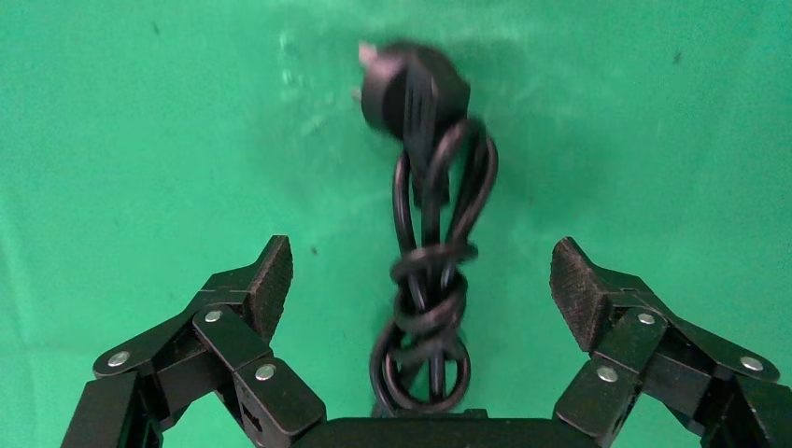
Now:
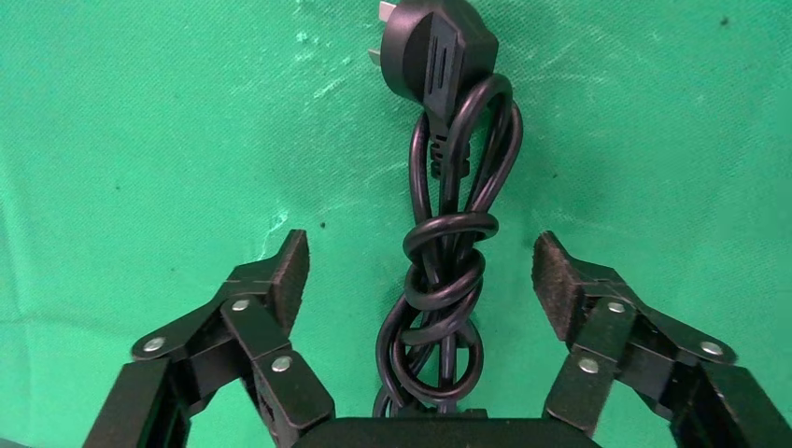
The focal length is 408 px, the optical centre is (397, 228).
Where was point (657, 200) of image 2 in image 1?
[627, 218]
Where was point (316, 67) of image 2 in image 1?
[301, 106]
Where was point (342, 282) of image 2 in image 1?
[335, 302]
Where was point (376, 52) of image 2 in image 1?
[358, 97]
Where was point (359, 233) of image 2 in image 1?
[349, 257]
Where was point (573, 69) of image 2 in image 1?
[543, 102]
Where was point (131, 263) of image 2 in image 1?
[131, 291]
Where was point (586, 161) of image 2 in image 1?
[559, 185]
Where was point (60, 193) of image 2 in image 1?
[59, 227]
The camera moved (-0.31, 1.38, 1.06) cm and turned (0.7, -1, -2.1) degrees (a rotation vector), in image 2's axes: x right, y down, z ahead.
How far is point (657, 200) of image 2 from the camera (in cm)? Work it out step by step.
Match in image 1: (627, 218)
Lens distortion: small
Without the rotation = (627, 218) rotated by (-0.7, 1, 2.1) degrees = (637, 232)
Disparity in y = 232 - 200 = 32 px
Pixels from centre = 232 - 228 = 4 px
Depth = (focal length * move down - pixels from centre * move ahead) / disparity = (408 * 1.38 - 4 * 1.06) / 32 = (563.04 - 4.24) / 32 = 558.8 / 32 = 17.5 cm
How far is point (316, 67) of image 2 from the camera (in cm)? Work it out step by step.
Match in image 1: (301, 106)
Lens distortion: small
Without the rotation = (301, 106) rotated by (-0.7, 1, 2.1) degrees = (313, 109)
Disparity in y = 109 - 67 = 42 px
Pixels from centre = 109 - 228 = -119 px
Depth = (focal length * move down - pixels from centre * move ahead) / disparity = (408 * 1.38 - (-119) * 1.06) / 42 = (563.04 - (-126.14)) / 42 = 689.18 / 42 = 16.4 cm
